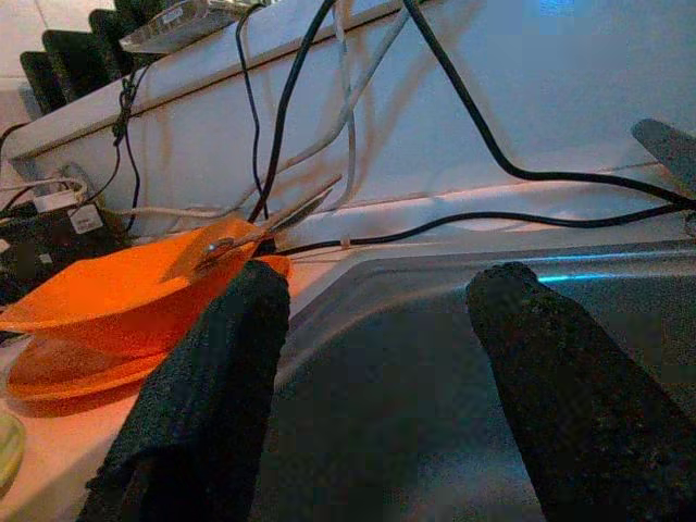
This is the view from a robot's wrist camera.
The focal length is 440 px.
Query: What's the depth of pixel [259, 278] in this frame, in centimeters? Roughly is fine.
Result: approximately 10 cm
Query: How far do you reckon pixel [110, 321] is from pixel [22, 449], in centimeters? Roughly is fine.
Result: approximately 7 cm
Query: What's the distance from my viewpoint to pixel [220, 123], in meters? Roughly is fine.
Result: approximately 0.49 m
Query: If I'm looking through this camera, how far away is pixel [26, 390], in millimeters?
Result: approximately 287 mm
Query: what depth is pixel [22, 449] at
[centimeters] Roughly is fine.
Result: approximately 22 cm
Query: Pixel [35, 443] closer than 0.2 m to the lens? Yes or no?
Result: no
